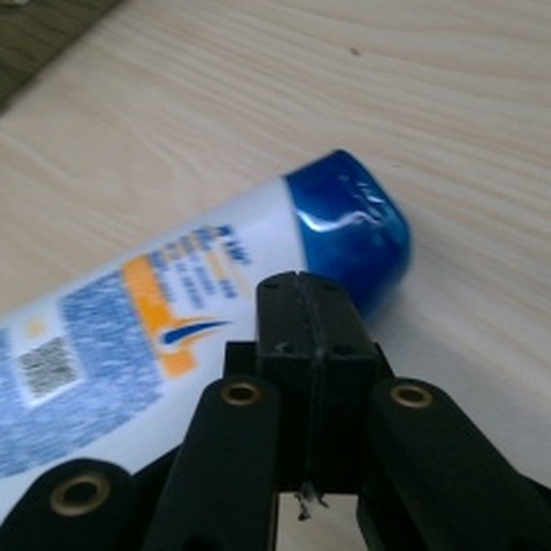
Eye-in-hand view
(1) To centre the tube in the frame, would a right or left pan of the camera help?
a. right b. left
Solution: b.
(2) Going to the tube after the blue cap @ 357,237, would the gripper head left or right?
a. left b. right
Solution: a.
